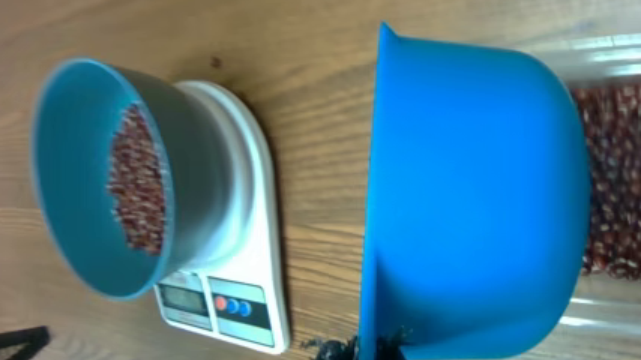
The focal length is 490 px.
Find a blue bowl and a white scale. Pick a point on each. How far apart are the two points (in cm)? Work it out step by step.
Blue bowl: pixel (92, 90), depth ~ 36.4 cm
White scale: pixel (221, 296), depth ~ 40.9 cm
Gap across the image ~ 18.5 cm
Depth gap = 40.9 - 36.4 = 4.5 cm
Straight-line distance = sqrt(gap across the image**2 + depth gap**2) = sqrt(18.5**2 + 4.5**2) = 19.0 cm
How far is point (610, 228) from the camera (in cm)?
23.0
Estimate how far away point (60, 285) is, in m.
0.59
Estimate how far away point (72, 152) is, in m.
0.39
